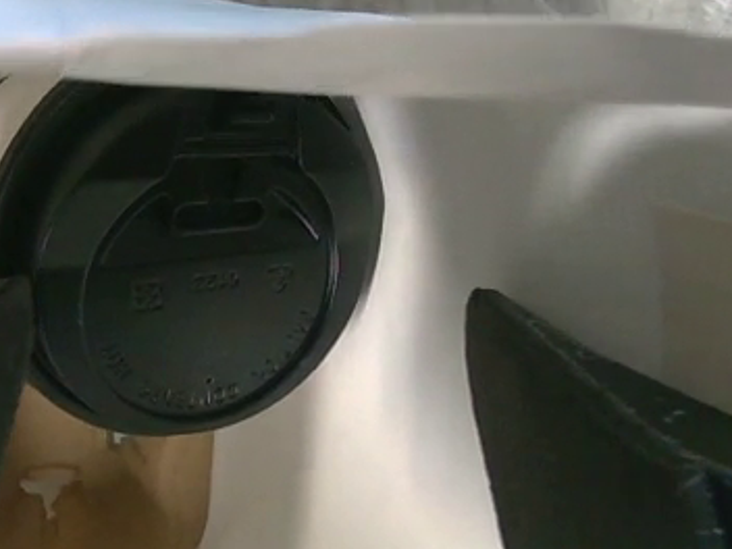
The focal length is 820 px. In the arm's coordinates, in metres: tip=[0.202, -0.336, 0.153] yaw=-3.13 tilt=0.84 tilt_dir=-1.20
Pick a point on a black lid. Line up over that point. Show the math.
Black lid: pixel (192, 229)
Spot straight below the gripper: (284, 287)
Offset right in the picture ≈ -0.013 m
Offset up in the picture ≈ 0.013 m
Picture right, in the arm's axes = (cos(yaw), sin(yaw)) = (cos(-3.13), sin(-3.13)) = (-1.000, -0.012)
Picture up, in the arm's axes = (-sin(yaw), cos(yaw)) = (0.012, -1.000)
Move = offset right × picture right + offset up × picture up = -0.013 × (-1.000, -0.012) + 0.013 × (0.012, -1.000) = (0.013, -0.013) m
Target = tip + move = (0.202, -0.336) + (0.013, -0.013) = (0.215, -0.349) m
Distance to move = √(0.013² + (-0.013)²) = 0.018 m
Lined up before the move (within 0.02 m)? 0.018 < 0.02, so yes
